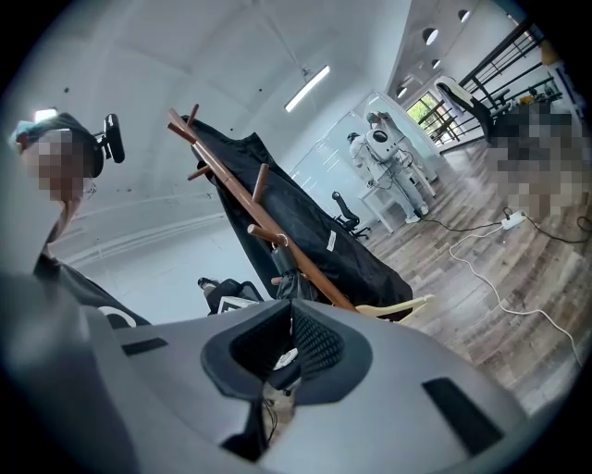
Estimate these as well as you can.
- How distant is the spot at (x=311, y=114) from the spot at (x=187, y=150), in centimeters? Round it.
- Roughly 324 centimeters.
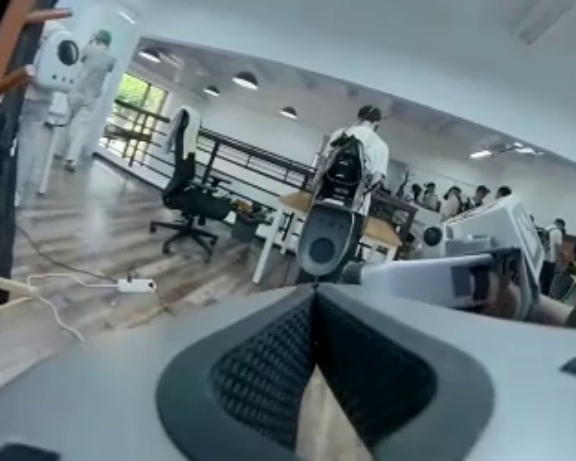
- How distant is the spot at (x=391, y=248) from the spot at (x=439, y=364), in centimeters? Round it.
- Roughly 225 centimeters.
